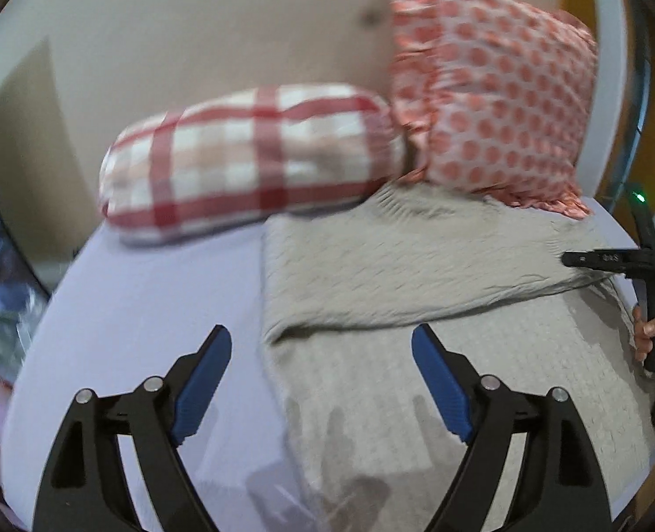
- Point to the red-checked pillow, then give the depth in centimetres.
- (253, 156), 28 centimeters
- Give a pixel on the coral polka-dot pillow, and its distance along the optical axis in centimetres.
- (500, 95), 27 centimeters
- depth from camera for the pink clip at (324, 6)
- I don't see the pink clip anywhere in the frame.
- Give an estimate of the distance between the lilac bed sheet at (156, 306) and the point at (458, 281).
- Approximately 31 centimeters.
